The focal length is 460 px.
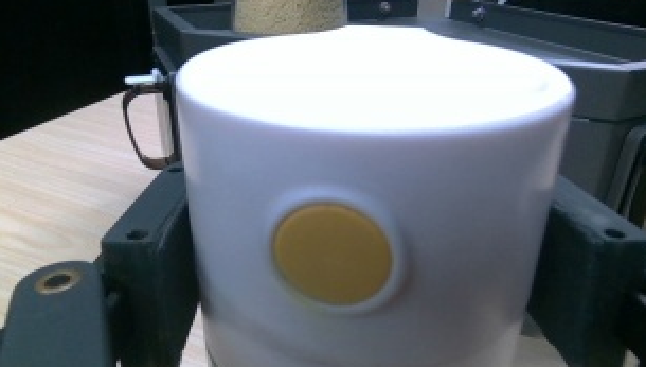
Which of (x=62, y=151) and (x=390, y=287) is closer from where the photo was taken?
(x=390, y=287)

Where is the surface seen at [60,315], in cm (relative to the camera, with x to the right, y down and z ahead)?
(-3.5, 1.7, 6.1)

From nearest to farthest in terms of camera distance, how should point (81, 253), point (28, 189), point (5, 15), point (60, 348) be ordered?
point (60, 348) < point (81, 253) < point (28, 189) < point (5, 15)

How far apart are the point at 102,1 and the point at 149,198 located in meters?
1.697

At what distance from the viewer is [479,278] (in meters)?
0.067

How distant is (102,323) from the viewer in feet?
0.195

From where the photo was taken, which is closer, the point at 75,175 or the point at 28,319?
the point at 28,319

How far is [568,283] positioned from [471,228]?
1.10 inches

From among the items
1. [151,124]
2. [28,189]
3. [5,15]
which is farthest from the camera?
[5,15]

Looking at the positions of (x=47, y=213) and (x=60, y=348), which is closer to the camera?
(x=60, y=348)

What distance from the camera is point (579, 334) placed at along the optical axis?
7.6cm

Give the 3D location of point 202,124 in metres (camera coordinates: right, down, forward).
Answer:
(-0.017, -0.008, 0.064)

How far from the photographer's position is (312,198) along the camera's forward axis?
59mm

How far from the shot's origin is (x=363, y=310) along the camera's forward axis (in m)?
0.065

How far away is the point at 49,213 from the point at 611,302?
34.8 centimetres

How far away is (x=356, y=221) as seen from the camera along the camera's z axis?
5.9cm

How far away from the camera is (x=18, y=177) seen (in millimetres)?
370

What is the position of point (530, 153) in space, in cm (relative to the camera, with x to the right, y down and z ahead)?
(2.7, -0.4, 6.2)

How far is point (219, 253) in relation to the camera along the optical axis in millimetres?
72

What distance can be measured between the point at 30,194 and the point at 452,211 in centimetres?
37.6

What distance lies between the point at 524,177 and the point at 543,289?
0.032m

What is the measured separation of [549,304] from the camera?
83 millimetres

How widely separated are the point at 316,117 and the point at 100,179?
0.367m
